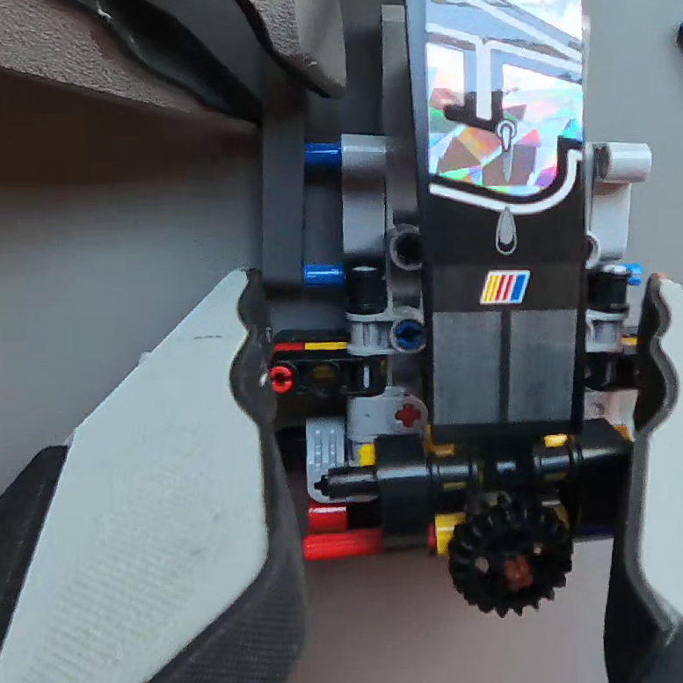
### What's the distance to the surface at (x=440, y=235) from the camera position? In inches, please.
3.8 in

### What's the distance to the surface at (x=280, y=77) from the camera position? In inches, please.
5.4 in

### What's the distance to the surface at (x=370, y=70) from the camera position? In inches, please.
5.7 in

